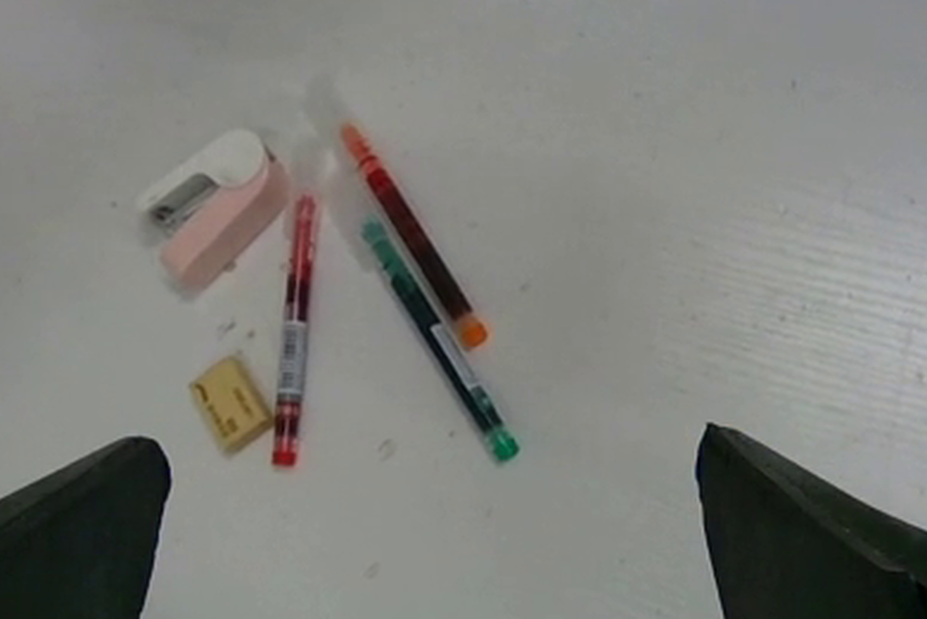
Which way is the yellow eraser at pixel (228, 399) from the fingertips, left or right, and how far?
Left by 88 millimeters.

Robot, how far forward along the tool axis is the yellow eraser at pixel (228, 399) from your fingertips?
Approx. 140 millimeters.

